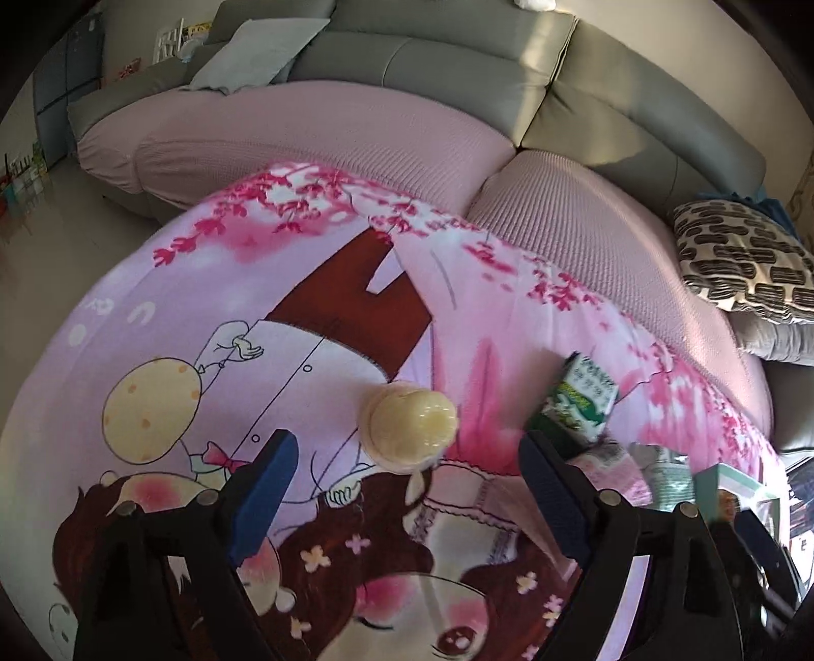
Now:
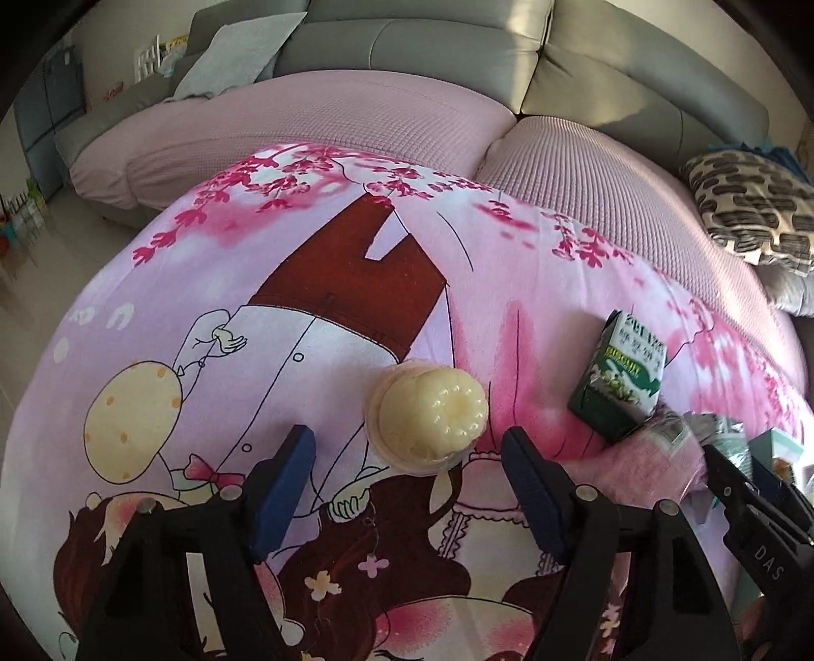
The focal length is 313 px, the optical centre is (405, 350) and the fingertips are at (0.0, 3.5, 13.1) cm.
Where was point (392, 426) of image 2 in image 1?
[381, 432]
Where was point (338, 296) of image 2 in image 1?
[342, 322]
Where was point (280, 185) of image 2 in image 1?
[293, 208]
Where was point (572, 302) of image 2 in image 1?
[538, 341]
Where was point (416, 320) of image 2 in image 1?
[405, 347]
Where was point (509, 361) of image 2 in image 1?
[477, 388]
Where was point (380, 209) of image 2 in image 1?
[381, 245]
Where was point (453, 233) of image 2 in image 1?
[442, 273]
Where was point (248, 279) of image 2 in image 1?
[265, 297]
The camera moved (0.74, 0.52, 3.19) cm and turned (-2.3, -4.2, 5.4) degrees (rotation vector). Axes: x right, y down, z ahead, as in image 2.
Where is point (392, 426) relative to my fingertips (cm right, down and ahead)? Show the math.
Match in image 1: (381, 432)
Lens distortion: small
Corrected for the turn = (381, 432) rotated by (2.3, 4.2, -5.4) degrees = (411, 419)
Shift in x = 411 - 392 = 19 px
Pixels from centre = 411 - 405 = 6 px
Depth = (focal length × move right - pixels from centre × move ahead) / shift = (313 × 0.74 - 6 × 3.19) / 19 = (231.62 - 19.14) / 19 = 212.48 / 19 = 11.2 cm
Right of the camera = (x - centre x) × depth / focal length = (392 - 405) × 11.2 / 313 = -0.5 cm
Down from the camera = (y - centre y) × depth / focal length = (426 - 350) × 11.2 / 313 = 2.7 cm
From the fingertips = (right, down, depth) - fingertips = (-0.5, 2.7, 11.2) - (0.0, 3.5, 13.1) = (-0.5, -0.8, -1.9) cm
Between the fingers? maybe
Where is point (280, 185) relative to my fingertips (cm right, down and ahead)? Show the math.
Match in image 1: (293, 208)
Lens distortion: too large to triangulate
Depth by eye ≈ 19.9 cm
Right of the camera ≈ -9.4 cm
Down from the camera ≈ -12.4 cm
From the fingertips = (right, down, depth) - fingertips = (-9.4, -12.4, 19.9) - (0.0, 3.5, 13.1) = (-9.4, -15.9, 6.8) cm
Between the fingers? no
